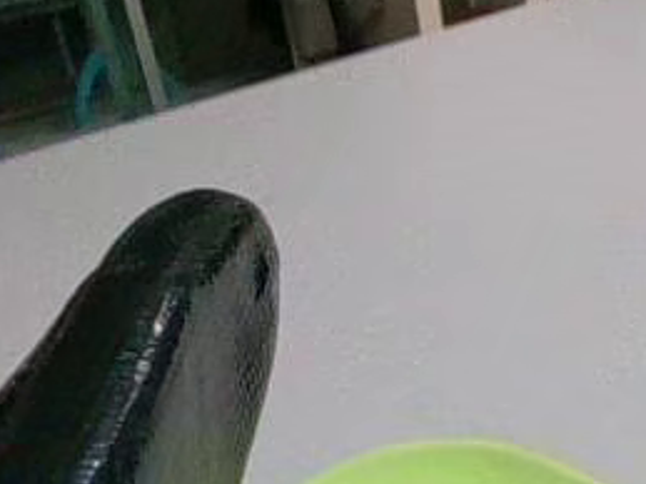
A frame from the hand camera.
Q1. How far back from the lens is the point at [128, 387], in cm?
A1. 6.9 centimeters

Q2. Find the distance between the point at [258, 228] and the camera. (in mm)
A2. 98 millimeters

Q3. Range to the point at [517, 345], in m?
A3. 0.382 meters

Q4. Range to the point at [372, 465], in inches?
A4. 12.3 inches

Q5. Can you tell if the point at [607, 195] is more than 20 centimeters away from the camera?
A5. yes

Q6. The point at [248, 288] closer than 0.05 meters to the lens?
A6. no

